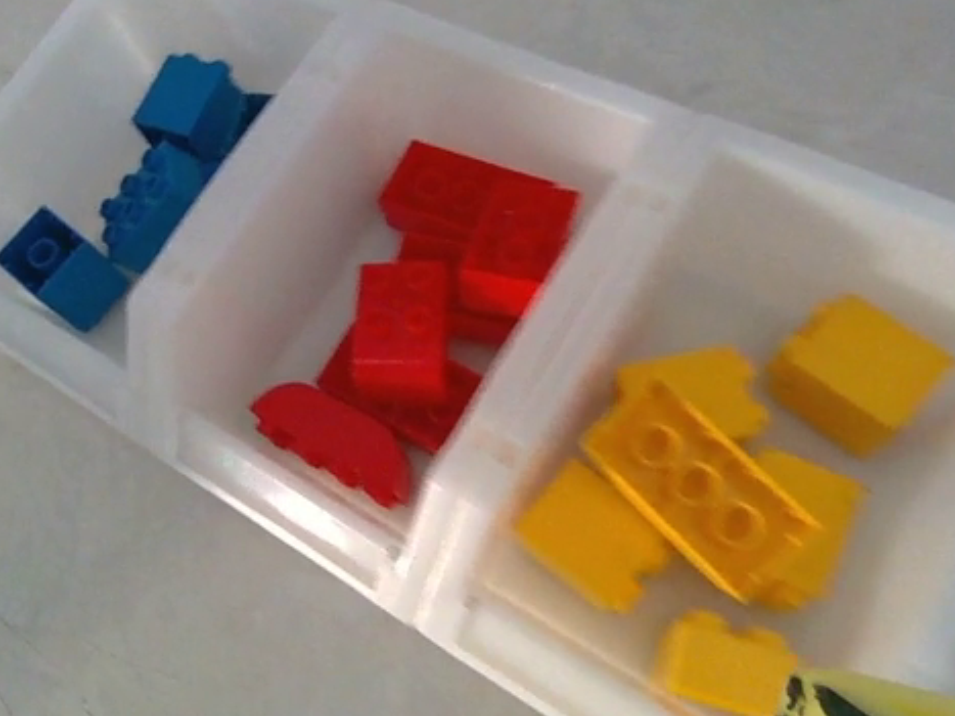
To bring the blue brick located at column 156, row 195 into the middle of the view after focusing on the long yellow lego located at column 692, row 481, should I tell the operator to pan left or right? left
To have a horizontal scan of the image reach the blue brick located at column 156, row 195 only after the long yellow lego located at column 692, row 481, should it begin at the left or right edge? right
